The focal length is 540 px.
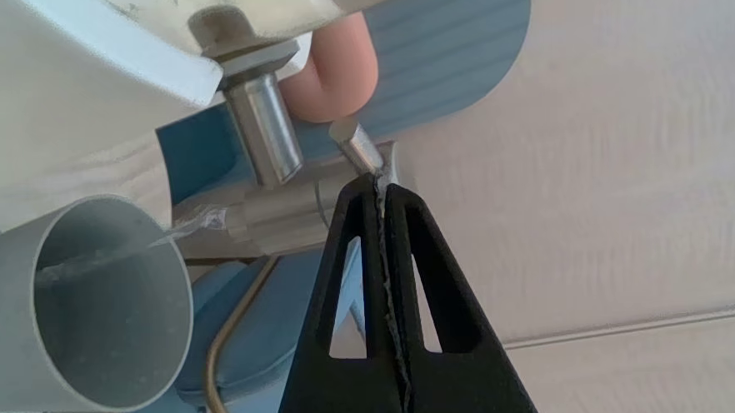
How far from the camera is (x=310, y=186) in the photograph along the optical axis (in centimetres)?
16.5

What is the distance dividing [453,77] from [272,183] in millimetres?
898

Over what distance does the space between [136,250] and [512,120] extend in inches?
34.75

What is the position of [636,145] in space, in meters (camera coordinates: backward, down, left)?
(-0.974, -0.105, -0.460)

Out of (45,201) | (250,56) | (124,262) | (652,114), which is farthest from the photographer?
(652,114)

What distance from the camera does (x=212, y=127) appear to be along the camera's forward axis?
1.17 m

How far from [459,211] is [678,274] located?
0.41 m

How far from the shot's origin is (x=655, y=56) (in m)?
0.93

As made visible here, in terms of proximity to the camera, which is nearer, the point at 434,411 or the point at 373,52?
the point at 434,411

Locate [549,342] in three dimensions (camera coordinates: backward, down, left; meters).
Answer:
(-1.122, 0.275, -0.365)

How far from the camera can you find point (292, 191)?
16.6cm

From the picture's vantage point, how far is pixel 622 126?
96.9cm

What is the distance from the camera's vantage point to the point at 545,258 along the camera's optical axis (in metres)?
1.07

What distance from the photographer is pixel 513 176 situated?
1039mm

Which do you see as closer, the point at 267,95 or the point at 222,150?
the point at 267,95

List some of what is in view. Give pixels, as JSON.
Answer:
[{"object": "thin clear stream", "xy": [183, 225]}]

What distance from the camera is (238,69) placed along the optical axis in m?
0.15

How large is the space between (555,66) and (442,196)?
0.31 m
